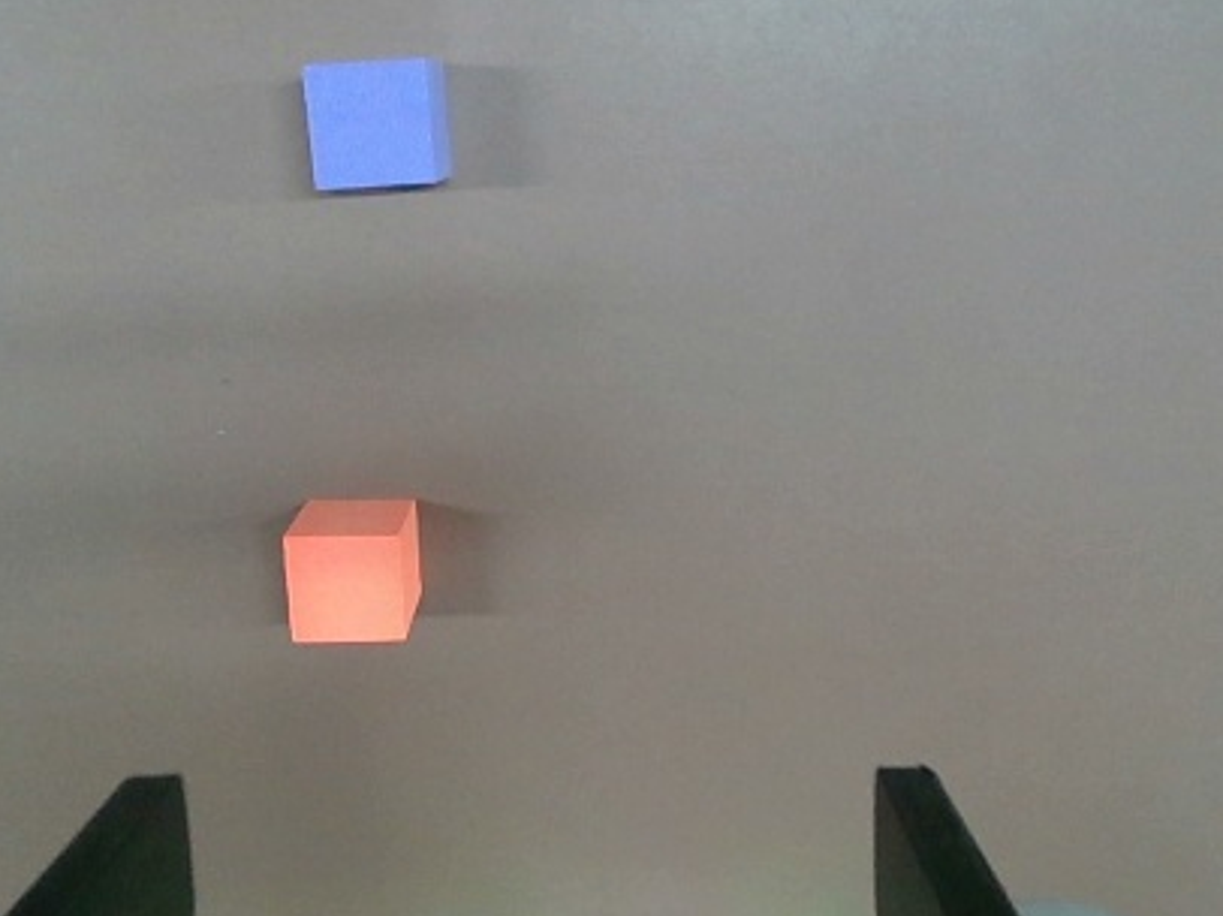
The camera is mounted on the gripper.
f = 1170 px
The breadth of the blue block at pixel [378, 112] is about seven centimetres.
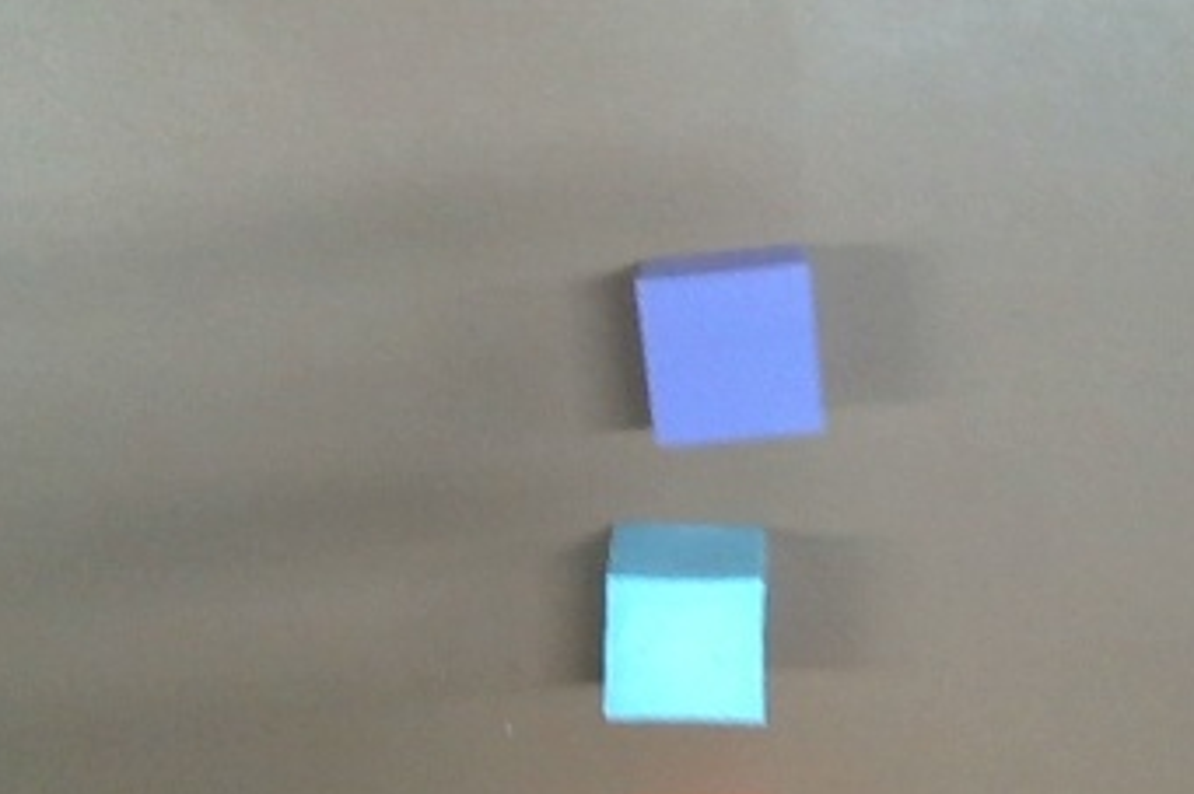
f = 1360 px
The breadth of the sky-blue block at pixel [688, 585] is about six centimetres.
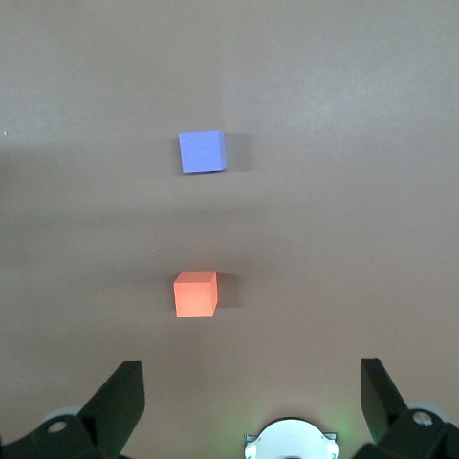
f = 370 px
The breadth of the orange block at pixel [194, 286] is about seven centimetres.
